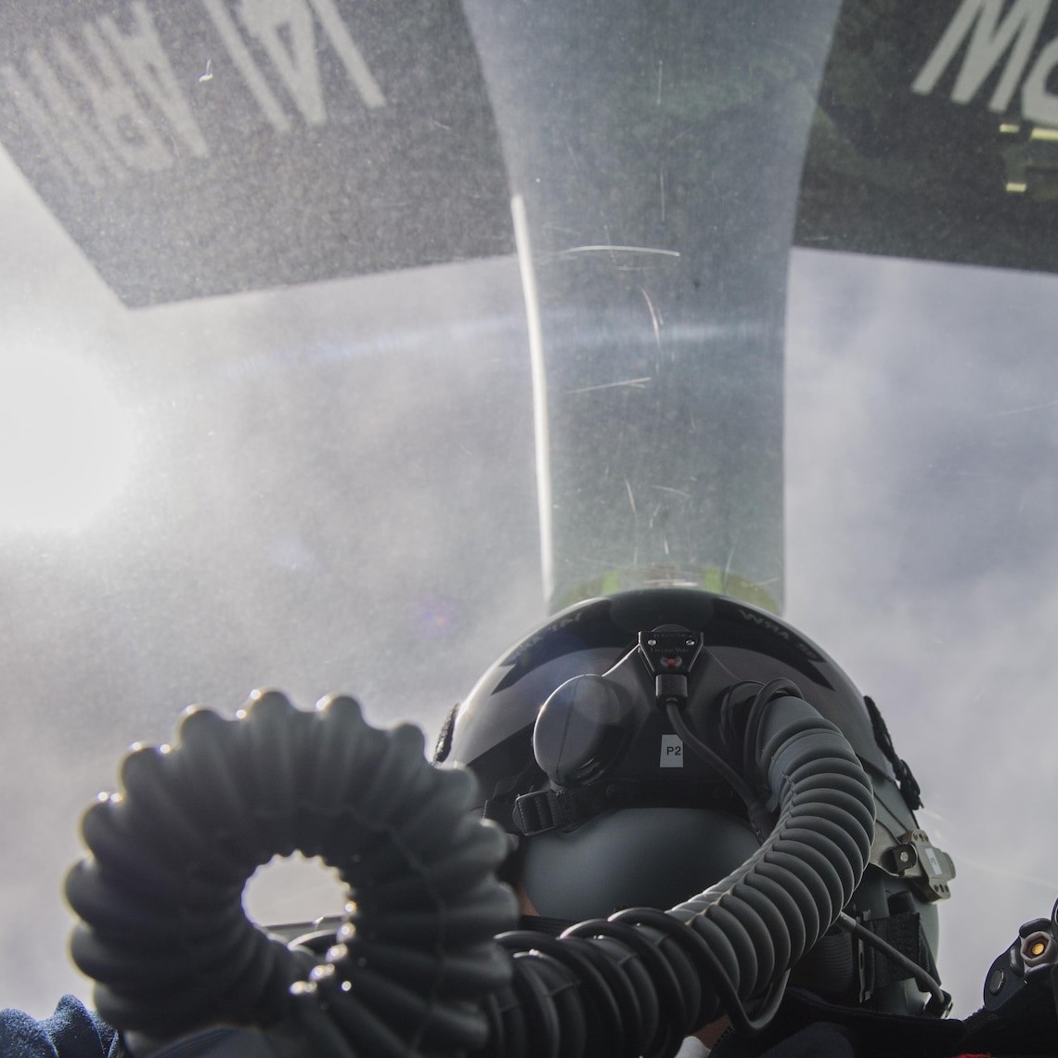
1. Distance of the pilot helmet from the lens?
1: 1347 mm
2: 614 mm
2: 614 mm
2. Distance of the surface at x=99, y=859 from the lens?
1: 278 mm
2: 136 mm
3: 567 mm
4: 67 mm
1: 278 mm
3. Distance of the surface at x=199, y=835 from the lens?
1: 676 mm
2: 276 mm
3: 432 mm
4: 1058 mm
2: 276 mm
4. Distance of the surface at x=348, y=1045 from the lens?
1: 287 mm
2: 103 mm
3: 172 mm
1: 287 mm
